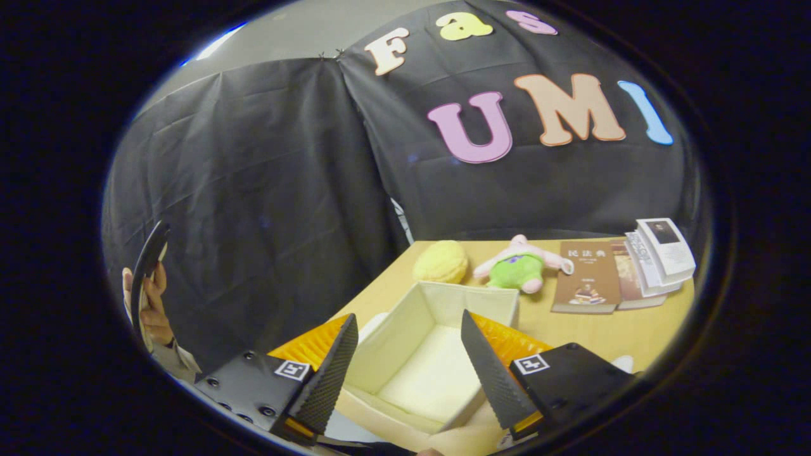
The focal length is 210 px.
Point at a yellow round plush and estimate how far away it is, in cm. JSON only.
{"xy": [441, 261], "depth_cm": 55.6}
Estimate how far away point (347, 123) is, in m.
0.798
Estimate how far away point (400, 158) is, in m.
0.885
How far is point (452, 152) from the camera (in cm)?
76.9
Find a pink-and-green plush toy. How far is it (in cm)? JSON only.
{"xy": [521, 266], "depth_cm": 40.7}
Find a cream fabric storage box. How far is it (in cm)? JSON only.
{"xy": [485, 297], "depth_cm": 29.8}
